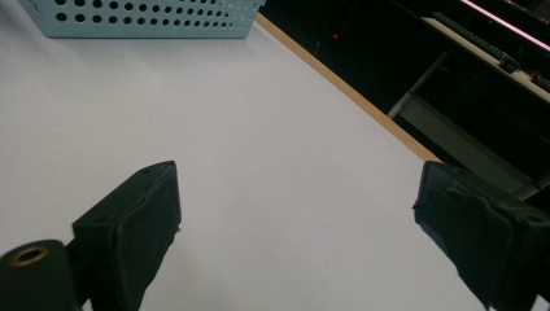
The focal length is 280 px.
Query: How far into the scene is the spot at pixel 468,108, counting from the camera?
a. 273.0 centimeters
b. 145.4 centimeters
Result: b
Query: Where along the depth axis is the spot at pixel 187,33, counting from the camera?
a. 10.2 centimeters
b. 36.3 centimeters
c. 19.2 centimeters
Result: b
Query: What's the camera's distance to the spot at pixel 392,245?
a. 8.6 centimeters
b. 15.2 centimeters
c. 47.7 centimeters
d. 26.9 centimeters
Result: d
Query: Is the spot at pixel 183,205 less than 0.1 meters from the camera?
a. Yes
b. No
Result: b
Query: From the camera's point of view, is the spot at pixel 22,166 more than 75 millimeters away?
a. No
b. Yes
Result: b
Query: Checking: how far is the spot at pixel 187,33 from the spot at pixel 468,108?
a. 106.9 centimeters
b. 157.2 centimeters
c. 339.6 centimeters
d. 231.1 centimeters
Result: b
